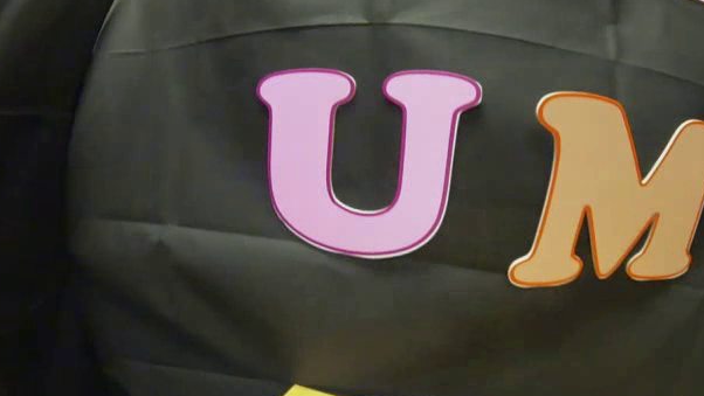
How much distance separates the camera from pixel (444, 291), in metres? 0.499
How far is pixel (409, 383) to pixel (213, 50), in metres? 0.728
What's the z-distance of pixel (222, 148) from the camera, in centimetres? 56.0
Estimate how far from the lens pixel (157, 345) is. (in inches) 24.8
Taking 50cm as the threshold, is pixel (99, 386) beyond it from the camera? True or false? true
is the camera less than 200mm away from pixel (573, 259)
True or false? false
